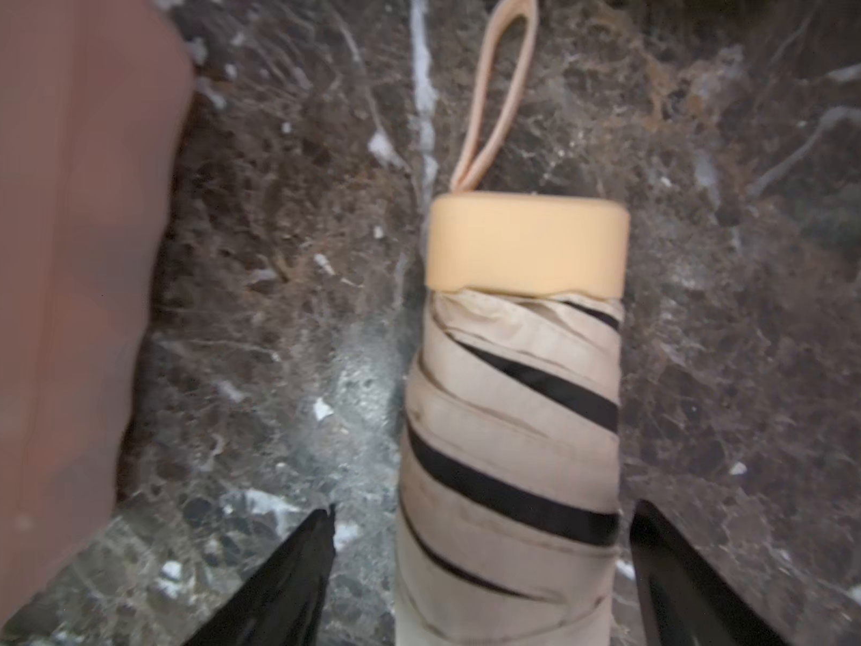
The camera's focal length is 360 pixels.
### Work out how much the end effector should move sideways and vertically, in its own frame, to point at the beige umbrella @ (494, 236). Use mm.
Move 2 millimeters to the right and 68 millimeters up.

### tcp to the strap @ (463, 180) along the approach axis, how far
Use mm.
That'd be 57 millimeters.

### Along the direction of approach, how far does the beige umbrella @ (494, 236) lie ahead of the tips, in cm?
1.8 centimeters.

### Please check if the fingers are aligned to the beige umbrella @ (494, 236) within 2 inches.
no

